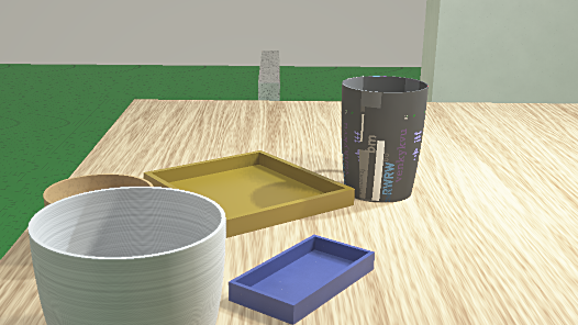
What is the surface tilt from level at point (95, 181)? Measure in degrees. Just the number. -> 86
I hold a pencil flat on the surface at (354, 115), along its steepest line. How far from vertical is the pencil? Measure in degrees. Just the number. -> 2
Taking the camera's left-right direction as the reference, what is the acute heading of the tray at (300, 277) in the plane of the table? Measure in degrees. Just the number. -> 55
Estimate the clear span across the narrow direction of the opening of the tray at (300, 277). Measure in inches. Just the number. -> 2.2
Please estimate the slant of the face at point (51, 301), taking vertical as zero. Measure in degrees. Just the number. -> 5
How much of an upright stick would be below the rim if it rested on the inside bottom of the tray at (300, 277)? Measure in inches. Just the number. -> 0.5
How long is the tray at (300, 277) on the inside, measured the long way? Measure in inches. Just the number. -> 4.6
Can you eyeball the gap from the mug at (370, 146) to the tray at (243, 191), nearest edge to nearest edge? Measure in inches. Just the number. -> 0.5
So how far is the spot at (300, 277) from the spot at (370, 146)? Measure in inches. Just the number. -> 8.5
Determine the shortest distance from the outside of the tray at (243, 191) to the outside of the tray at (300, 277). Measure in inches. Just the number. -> 2.8
